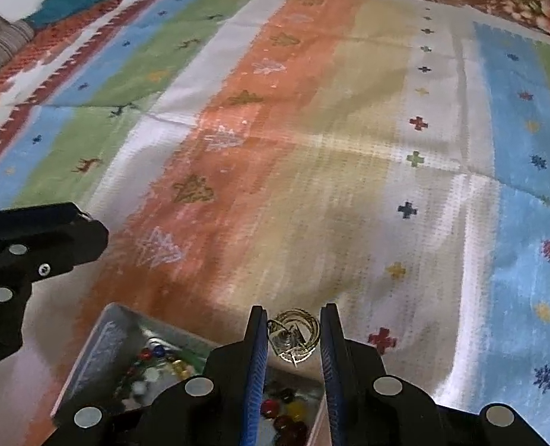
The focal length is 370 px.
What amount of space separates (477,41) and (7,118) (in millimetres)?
755

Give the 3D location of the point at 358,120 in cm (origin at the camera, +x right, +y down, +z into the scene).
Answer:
(8.4, -10.6, 35.8)

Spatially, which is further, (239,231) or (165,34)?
(165,34)

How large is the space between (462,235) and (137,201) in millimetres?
291

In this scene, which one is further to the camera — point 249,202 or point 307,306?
point 249,202

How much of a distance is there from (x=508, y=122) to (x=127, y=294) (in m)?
0.43

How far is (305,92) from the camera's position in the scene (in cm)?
39.5

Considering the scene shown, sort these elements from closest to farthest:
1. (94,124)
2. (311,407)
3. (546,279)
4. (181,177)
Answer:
(311,407) < (546,279) < (181,177) < (94,124)

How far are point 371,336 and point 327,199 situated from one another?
0.12 m

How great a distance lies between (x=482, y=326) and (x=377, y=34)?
16.46 inches

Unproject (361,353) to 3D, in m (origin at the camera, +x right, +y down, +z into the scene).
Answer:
(0.022, 0.034, 0.088)

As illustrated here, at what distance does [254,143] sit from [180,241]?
126mm

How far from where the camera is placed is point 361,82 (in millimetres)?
397

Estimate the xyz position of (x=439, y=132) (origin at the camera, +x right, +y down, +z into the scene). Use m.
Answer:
(0.168, -0.094, 0.339)

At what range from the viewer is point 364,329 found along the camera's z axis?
24.6cm

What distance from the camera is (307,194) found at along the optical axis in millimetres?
318

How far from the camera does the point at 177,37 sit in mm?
504

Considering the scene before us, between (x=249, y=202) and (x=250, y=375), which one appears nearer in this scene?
(x=250, y=375)

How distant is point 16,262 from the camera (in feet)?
0.32

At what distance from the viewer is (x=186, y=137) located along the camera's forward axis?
1.221 feet

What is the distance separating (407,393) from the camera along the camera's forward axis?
70 millimetres

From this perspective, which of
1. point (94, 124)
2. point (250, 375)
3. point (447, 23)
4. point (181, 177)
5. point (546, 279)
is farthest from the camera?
point (447, 23)

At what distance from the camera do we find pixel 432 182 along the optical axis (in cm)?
30.6
